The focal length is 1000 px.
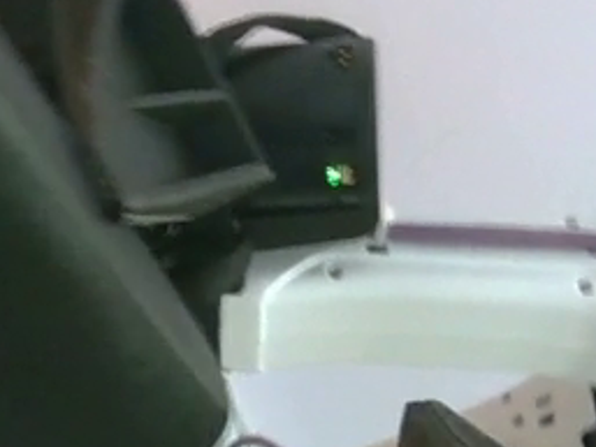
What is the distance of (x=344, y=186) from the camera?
337 mm

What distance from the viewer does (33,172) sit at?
0.503ft

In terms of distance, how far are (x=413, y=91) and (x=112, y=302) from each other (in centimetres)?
60.8

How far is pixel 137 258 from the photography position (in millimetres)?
184

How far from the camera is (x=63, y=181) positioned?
15.9 cm

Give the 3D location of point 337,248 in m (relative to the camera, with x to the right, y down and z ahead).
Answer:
(0.014, 0.010, 0.381)

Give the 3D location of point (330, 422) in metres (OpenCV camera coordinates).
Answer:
(0.028, 0.188, 0.939)

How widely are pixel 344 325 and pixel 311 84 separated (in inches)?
4.10

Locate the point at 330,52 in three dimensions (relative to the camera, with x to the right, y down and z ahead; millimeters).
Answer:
(9, -55, 329)

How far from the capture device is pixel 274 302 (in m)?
0.376

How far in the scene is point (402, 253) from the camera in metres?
0.389

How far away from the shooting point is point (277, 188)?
337 millimetres

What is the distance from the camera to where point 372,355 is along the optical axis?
39.9 cm

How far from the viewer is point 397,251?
389mm

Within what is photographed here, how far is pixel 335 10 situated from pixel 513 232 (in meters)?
0.369

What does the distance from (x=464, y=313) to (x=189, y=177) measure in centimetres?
18.3

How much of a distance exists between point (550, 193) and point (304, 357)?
44.6 centimetres

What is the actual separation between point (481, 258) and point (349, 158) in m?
0.086
